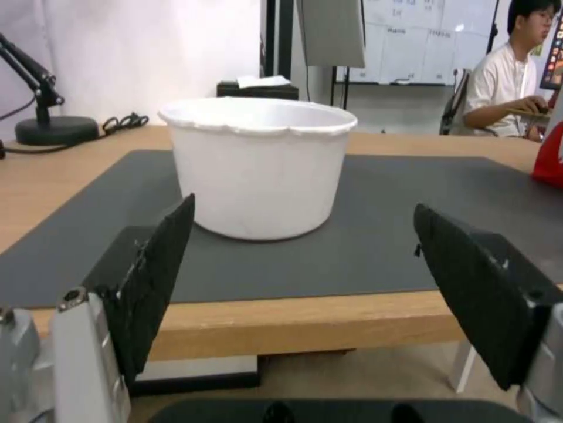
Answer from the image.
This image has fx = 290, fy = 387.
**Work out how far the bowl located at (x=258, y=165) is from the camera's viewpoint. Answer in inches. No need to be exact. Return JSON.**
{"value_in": 11}

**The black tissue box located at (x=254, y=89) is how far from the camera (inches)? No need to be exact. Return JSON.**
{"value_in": 27}

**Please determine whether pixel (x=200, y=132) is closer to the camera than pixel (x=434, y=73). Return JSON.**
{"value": true}

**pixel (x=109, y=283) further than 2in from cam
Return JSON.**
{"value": true}

